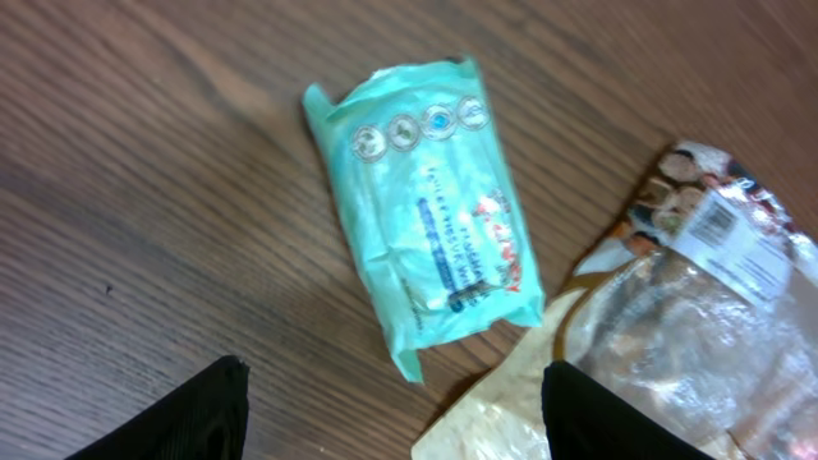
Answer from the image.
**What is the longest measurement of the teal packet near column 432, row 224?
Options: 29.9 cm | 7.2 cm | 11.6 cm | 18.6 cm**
11.6 cm

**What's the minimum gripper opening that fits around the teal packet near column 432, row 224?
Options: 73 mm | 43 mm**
73 mm

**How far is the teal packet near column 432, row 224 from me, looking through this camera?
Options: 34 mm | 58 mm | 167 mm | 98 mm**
167 mm

